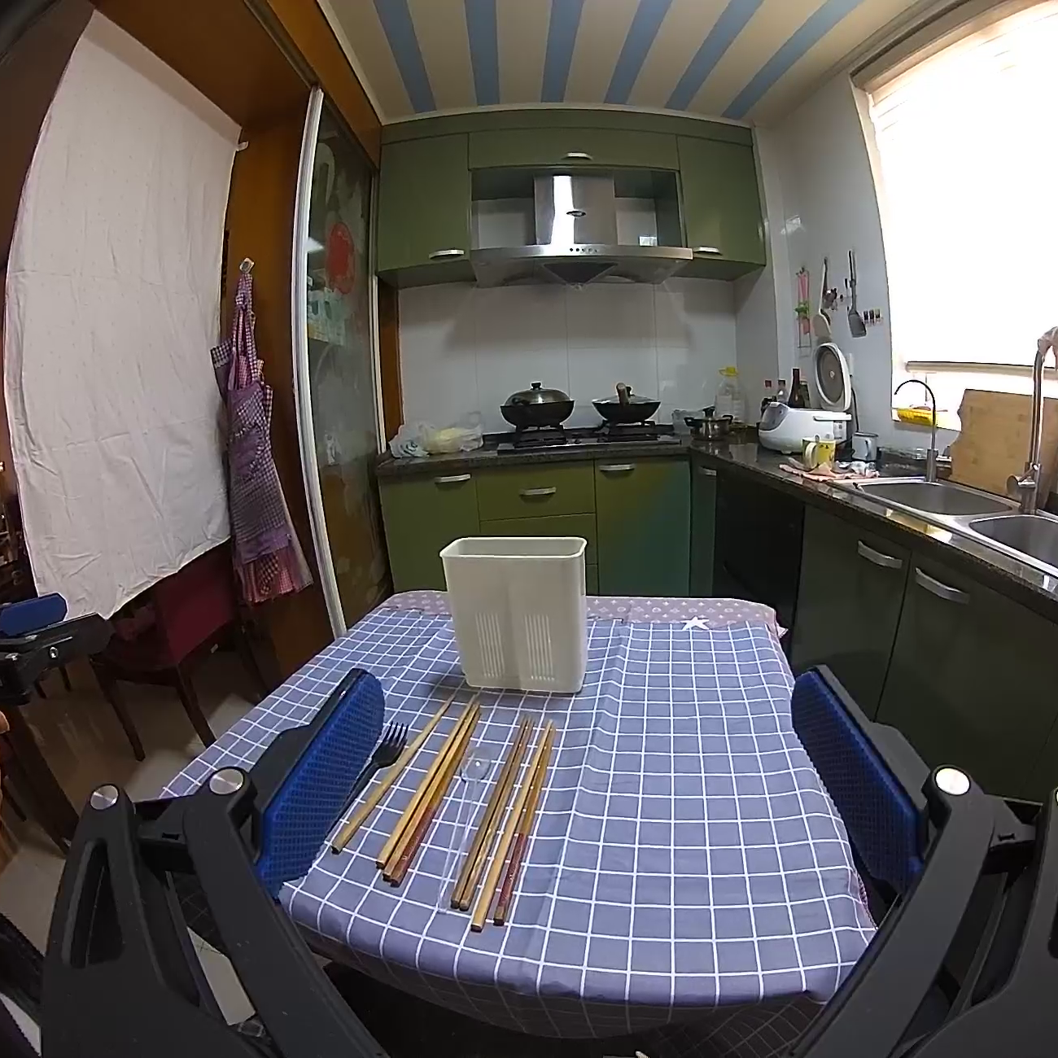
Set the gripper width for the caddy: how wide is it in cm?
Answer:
Probably around 14.3 centimetres.
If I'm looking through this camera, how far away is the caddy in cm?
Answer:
It's roughly 50.3 centimetres from the lens.
